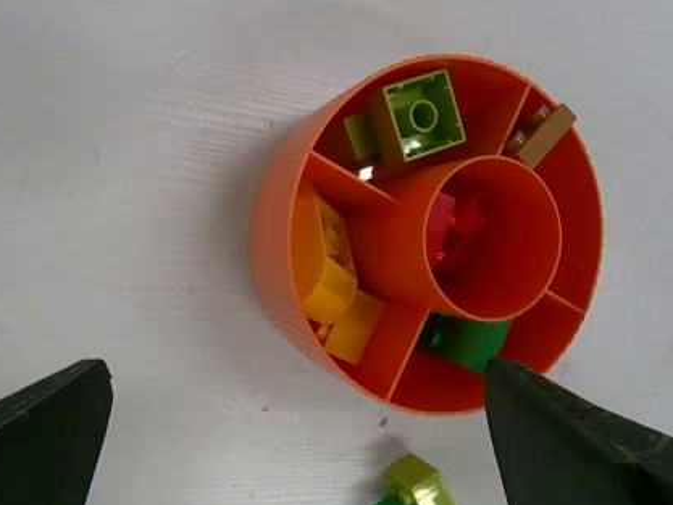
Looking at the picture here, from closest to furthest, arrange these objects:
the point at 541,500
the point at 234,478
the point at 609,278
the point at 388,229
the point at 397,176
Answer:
the point at 541,500, the point at 388,229, the point at 397,176, the point at 234,478, the point at 609,278

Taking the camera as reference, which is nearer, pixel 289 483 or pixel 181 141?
pixel 181 141

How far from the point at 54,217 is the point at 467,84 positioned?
0.197m

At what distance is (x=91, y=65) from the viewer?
298 mm

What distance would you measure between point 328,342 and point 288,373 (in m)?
0.065

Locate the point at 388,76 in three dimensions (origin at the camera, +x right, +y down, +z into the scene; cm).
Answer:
(2.0, -6.8, 25.4)

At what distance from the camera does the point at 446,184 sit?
27.1 cm

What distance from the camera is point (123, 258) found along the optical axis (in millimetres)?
303

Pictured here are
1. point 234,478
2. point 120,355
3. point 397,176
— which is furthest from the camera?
point 234,478

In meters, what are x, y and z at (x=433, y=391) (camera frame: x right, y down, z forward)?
(0.043, 0.062, 0.280)

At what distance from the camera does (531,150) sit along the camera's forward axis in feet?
0.860

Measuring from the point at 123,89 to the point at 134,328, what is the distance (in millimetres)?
114

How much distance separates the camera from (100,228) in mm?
300

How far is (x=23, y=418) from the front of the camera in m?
0.104

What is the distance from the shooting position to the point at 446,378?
0.959 ft

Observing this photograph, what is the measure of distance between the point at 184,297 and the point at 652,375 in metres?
0.319

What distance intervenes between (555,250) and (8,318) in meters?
0.242

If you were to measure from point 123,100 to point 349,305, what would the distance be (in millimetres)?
146

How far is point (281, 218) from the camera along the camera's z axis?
0.244 metres

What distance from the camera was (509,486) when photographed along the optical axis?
0.131 metres

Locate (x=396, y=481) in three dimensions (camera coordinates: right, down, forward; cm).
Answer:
(3.3, 12.8, 34.4)

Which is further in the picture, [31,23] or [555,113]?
[31,23]
